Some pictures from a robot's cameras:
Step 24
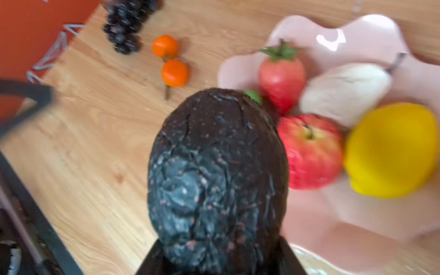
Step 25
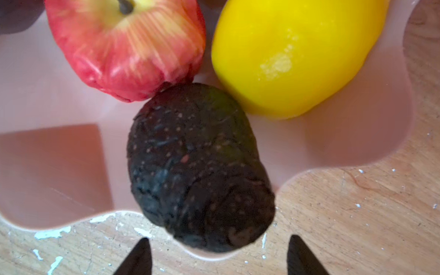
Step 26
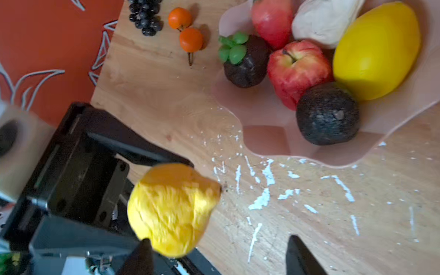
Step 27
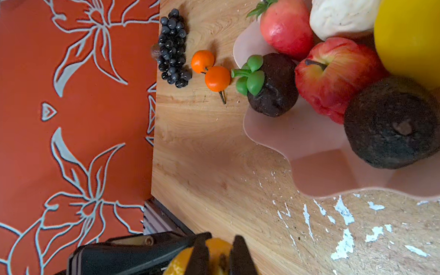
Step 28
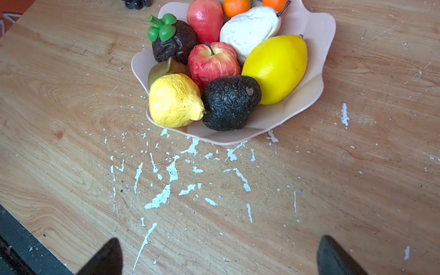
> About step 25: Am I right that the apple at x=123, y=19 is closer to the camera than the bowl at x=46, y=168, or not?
Yes
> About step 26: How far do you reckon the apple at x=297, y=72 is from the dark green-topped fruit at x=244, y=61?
Around 6.1 centimeters.
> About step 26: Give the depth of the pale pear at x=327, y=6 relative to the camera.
Maybe 23.9 centimeters.
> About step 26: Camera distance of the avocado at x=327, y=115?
Roughly 20.6 centimeters from the viewpoint.
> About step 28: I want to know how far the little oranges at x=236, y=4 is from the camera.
Close to 32.5 centimeters.
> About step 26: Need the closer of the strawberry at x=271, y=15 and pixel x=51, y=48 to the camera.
The closer one is the strawberry at x=271, y=15.
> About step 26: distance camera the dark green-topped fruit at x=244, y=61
I'd estimate 28.2 centimeters.
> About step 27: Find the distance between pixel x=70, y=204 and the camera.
Depth: 67.7 centimeters.
